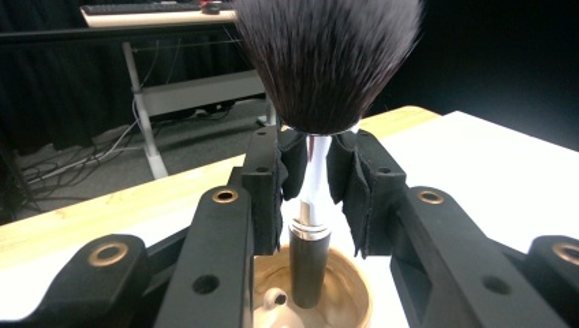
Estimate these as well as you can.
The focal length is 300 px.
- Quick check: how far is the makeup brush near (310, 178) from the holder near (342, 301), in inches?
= 4.4
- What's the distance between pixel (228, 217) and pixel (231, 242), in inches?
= 0.3
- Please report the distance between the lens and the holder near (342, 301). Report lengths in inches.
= 6.9
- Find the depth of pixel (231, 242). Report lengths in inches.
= 2.4
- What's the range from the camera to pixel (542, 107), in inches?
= 32.4
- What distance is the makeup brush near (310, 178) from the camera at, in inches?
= 3.8
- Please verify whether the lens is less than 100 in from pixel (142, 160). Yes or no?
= yes
